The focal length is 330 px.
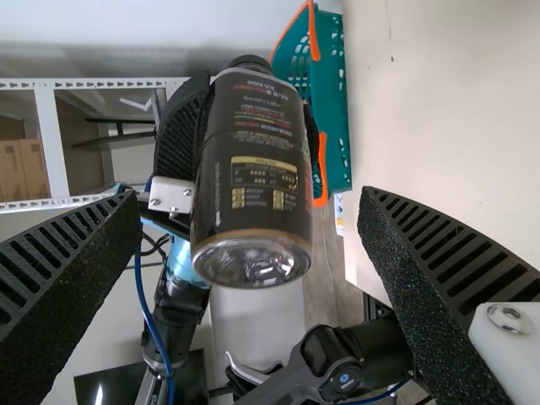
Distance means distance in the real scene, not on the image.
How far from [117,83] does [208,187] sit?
1.095 meters

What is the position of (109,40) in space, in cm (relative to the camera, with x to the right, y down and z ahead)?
(-50.2, -50.1, 102.0)

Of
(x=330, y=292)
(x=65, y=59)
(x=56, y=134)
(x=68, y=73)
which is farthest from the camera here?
(x=330, y=292)

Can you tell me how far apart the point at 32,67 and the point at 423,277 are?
1.502 meters

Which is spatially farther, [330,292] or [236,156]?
[330,292]

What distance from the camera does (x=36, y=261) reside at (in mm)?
76

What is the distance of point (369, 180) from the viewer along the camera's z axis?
570 millimetres

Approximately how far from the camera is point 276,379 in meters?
0.495

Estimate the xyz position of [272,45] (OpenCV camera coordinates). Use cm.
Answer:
(0.8, -55.4, 117.1)

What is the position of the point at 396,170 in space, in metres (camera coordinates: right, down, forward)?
(0.188, -0.048, 0.491)

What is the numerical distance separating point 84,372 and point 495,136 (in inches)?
118.66

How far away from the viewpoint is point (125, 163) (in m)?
1.998

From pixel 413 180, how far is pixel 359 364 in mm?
275

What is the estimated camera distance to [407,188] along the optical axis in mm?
473

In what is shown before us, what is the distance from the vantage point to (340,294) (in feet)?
7.751

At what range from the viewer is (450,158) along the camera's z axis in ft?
1.284

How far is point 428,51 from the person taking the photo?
0.404 metres

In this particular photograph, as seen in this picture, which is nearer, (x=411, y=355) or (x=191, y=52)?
(x=411, y=355)

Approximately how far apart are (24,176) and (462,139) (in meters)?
1.216

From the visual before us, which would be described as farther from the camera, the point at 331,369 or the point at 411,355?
the point at 411,355

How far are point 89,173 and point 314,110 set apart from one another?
1182 mm

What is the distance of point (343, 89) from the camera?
0.601 metres

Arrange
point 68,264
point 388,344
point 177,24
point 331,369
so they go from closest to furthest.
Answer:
point 68,264 < point 331,369 < point 388,344 < point 177,24
